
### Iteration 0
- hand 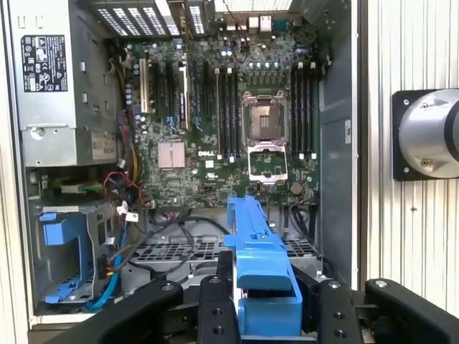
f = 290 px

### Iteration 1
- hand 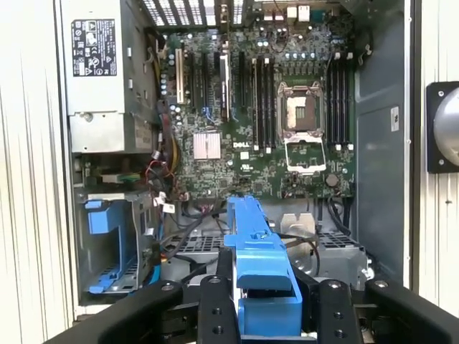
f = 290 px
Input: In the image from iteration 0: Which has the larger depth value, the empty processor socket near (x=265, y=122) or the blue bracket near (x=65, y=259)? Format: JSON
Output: {"estimate": "empty processor socket"}
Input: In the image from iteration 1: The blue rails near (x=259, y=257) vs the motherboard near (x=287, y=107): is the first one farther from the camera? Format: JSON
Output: {"estimate": false}
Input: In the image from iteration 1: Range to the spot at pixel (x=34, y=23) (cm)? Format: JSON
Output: {"estimate_cm": 48.3}
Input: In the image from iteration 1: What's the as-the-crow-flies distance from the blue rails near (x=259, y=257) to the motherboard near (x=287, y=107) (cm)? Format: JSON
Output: {"estimate_cm": 40.3}
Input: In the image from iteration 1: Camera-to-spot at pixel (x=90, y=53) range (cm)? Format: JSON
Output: {"estimate_cm": 32.5}
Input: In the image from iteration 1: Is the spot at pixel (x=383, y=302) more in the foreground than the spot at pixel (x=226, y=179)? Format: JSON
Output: {"estimate": true}
